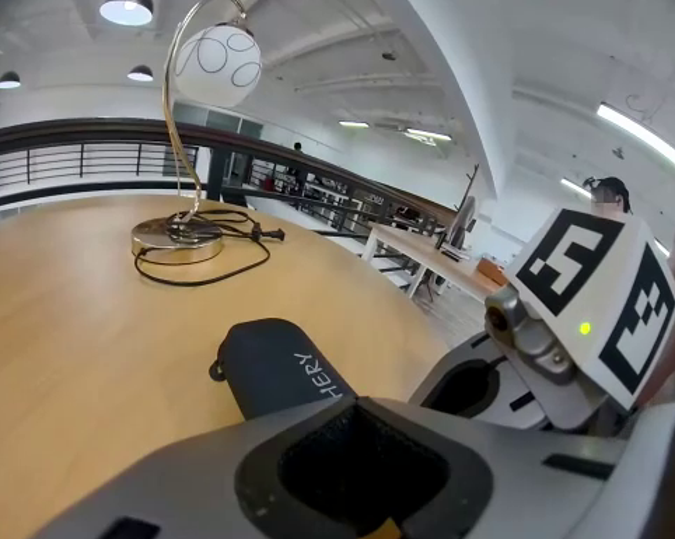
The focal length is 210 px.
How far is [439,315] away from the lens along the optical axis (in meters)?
2.422

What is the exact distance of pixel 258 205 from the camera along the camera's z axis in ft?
16.683

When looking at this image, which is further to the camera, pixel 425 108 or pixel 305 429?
pixel 425 108

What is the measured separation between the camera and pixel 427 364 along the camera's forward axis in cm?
24.1

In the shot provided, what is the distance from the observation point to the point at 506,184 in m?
4.012

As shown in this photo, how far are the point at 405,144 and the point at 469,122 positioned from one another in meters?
3.839

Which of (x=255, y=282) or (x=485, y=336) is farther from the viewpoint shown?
(x=255, y=282)

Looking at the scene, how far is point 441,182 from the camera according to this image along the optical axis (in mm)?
4977

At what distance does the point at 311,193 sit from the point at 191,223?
15.379 feet

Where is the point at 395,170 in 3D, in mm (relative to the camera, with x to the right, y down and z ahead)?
(1594, -2822, 5608)

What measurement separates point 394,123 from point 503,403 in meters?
6.254

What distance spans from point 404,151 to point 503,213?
3.055 m

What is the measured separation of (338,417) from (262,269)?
28.5 centimetres

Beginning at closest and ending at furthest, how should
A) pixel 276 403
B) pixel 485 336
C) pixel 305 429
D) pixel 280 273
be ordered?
pixel 305 429, pixel 276 403, pixel 485 336, pixel 280 273

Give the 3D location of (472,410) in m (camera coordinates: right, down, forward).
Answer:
(0.079, 0.081, 0.092)

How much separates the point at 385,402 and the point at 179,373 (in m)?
0.159

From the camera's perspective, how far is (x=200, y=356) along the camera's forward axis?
157 mm

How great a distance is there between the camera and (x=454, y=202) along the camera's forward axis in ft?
15.893

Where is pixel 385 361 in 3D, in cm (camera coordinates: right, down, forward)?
(5.6, 10.7, 22.6)

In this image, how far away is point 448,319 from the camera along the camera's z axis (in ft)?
7.923

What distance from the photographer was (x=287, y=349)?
131 mm

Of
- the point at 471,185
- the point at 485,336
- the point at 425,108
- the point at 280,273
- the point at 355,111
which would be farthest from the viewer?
the point at 355,111

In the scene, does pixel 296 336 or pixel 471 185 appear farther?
pixel 471 185
